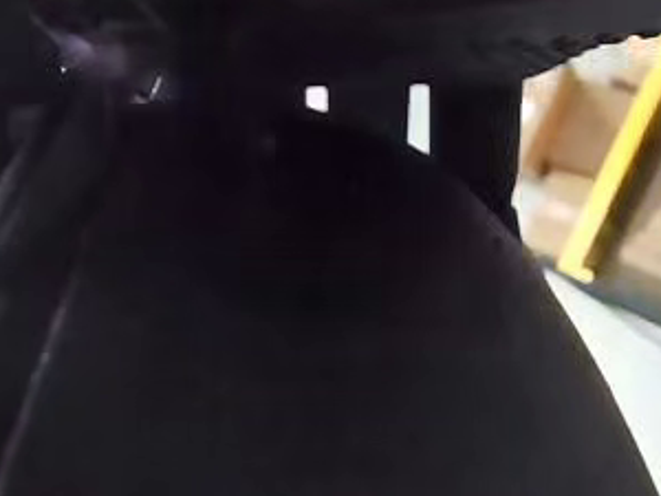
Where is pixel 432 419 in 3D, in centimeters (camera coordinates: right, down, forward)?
(1.0, 1.7, 7.0)

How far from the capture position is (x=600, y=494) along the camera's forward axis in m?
0.075

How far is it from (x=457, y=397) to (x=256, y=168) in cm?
3.3

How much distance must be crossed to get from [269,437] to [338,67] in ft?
0.126

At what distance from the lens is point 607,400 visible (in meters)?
0.086

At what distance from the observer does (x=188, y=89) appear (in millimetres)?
71

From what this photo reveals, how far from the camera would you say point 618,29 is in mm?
73

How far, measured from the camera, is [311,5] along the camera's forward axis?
59 mm

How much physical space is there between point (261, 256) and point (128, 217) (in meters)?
0.015

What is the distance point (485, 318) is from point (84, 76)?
0.052 metres

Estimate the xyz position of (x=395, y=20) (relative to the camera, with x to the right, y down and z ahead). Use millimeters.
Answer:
(6, -22, 63)

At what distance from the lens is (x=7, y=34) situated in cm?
5.8

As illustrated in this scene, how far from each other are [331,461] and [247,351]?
13mm

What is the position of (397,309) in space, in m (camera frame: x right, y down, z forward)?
(0.007, 0.007, 0.074)

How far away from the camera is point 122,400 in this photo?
0.061m

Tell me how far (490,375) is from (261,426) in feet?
0.086

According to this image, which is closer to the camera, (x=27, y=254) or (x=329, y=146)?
(x=27, y=254)

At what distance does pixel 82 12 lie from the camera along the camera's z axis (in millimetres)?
59

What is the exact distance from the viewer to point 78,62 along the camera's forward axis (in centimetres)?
6.5

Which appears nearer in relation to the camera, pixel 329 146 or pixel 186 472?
pixel 186 472
